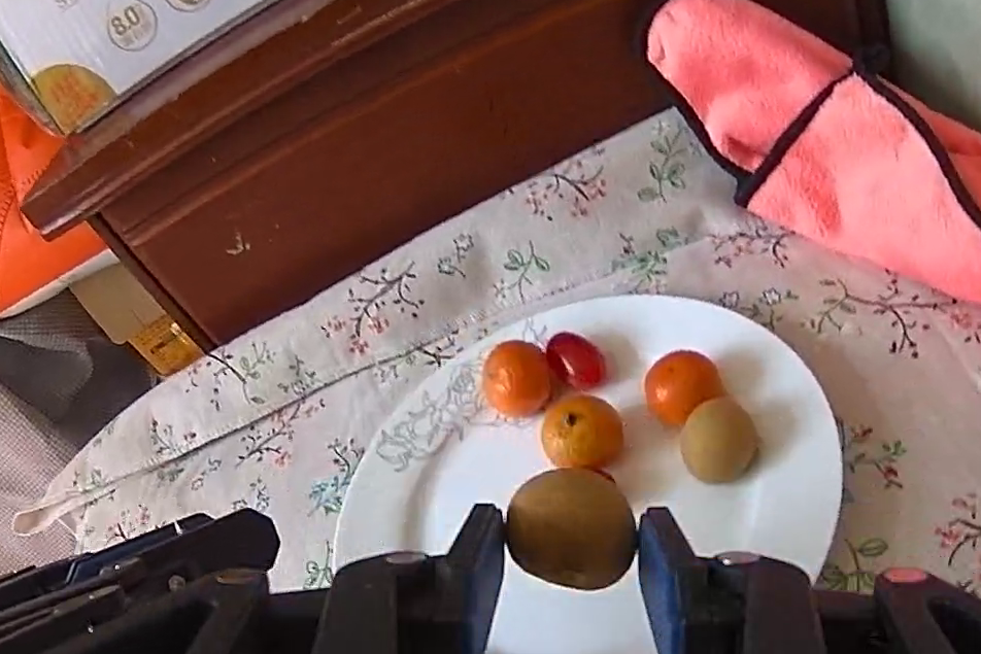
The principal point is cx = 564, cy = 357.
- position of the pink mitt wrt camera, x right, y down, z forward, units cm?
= (12.6, -8.3, 34.0)
